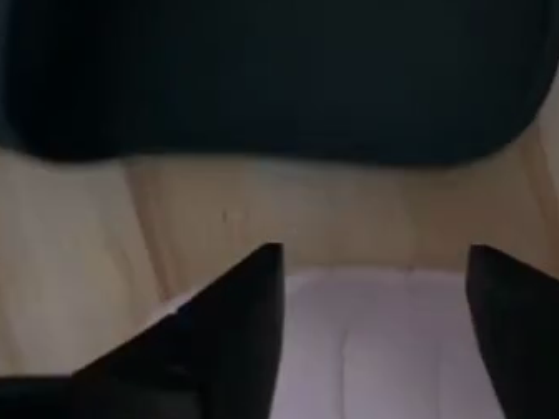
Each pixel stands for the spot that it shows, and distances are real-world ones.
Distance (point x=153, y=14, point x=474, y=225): 11.5 cm
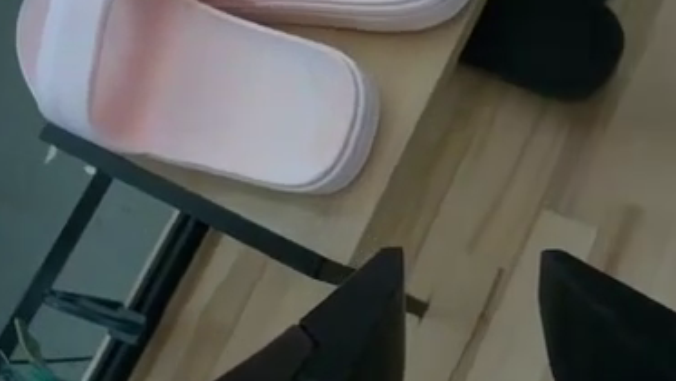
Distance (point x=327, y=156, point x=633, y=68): 27.1 cm
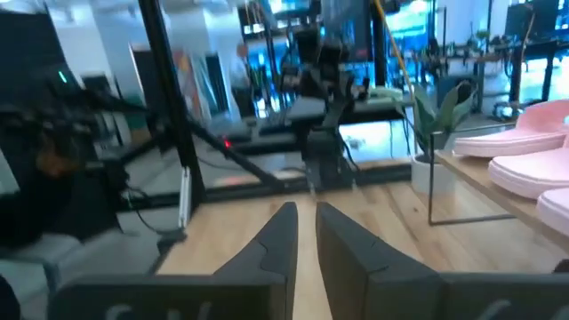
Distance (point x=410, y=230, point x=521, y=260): 16.4 cm
